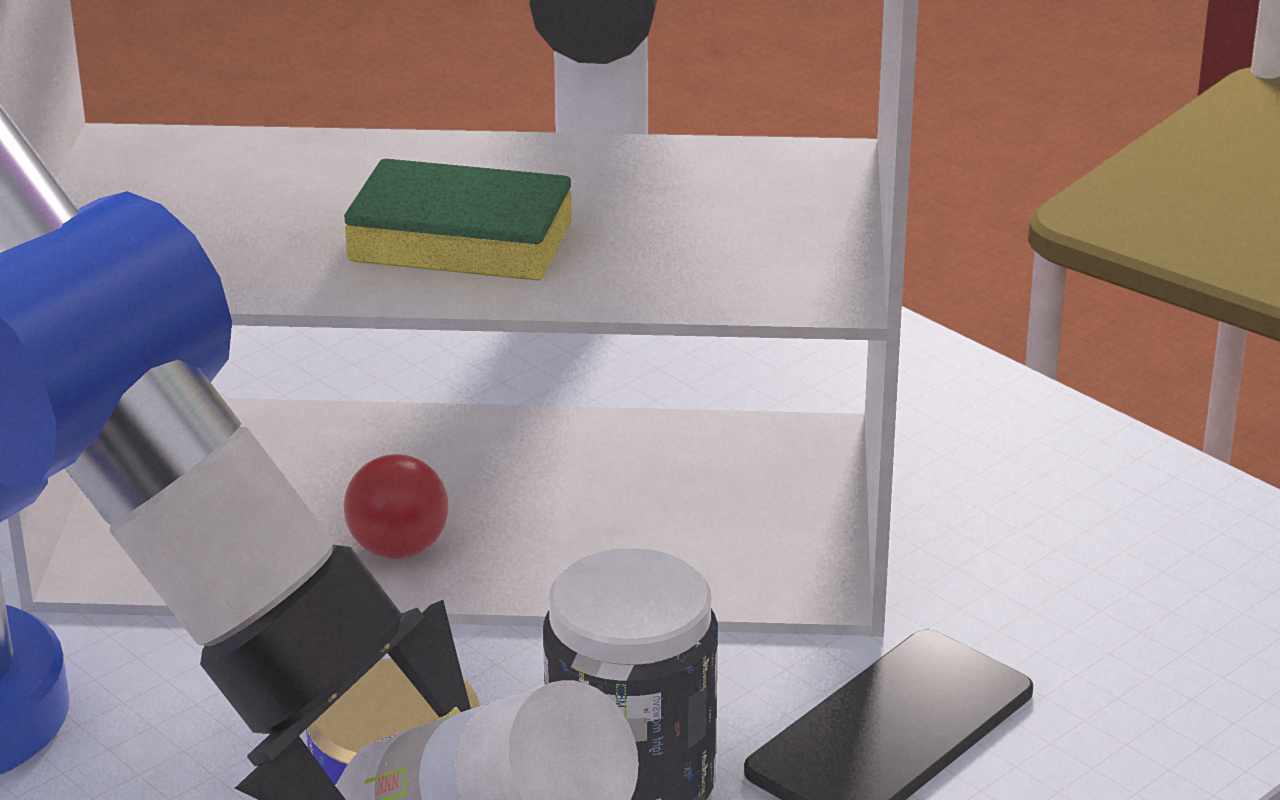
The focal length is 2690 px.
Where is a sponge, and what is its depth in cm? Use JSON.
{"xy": [459, 219], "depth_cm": 135.7}
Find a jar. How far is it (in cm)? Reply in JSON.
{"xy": [643, 659], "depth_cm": 122.8}
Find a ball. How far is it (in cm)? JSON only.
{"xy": [396, 506], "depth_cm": 142.9}
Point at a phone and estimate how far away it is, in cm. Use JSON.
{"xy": [891, 724], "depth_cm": 133.9}
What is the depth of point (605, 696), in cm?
106.1
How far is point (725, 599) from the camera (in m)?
1.43
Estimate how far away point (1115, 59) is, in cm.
363.9
